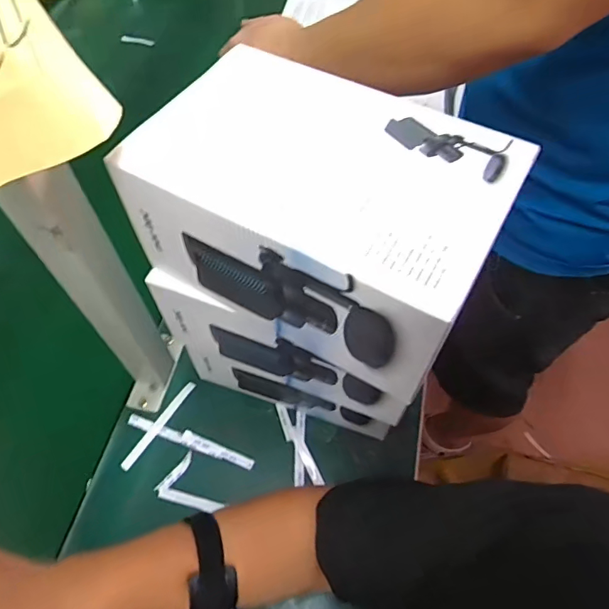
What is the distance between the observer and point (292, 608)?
46.8cm

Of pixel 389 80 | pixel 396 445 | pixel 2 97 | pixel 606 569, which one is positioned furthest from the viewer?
pixel 396 445

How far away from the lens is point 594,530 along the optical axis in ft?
0.835

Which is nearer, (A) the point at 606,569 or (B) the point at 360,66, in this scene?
(A) the point at 606,569

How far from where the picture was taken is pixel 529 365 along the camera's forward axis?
0.755m

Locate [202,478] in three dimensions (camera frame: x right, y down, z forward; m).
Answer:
(-0.113, 0.193, 0.530)

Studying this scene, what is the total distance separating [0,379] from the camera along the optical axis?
0.640 meters

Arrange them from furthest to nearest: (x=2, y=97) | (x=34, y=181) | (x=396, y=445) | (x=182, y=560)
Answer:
(x=396, y=445) > (x=182, y=560) > (x=34, y=181) > (x=2, y=97)

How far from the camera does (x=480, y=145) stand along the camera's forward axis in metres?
0.300

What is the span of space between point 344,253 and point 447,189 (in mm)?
78

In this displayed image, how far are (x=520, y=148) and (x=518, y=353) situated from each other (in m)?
0.494

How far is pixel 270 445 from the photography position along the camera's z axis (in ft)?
1.806

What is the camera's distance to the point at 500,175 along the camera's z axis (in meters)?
0.284

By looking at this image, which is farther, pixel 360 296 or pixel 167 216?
pixel 167 216

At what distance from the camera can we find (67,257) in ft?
1.187

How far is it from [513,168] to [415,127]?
2.66 inches

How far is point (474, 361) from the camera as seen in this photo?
75.0 cm

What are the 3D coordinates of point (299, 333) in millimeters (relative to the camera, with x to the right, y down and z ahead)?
(-3, 20, 337)

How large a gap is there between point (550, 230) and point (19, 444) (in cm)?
70.7

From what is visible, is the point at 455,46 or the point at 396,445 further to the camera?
the point at 396,445

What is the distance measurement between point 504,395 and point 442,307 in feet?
2.350

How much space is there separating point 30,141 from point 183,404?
15.22 inches

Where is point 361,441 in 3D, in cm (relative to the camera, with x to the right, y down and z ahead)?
(6.6, 15.8, 55.4)
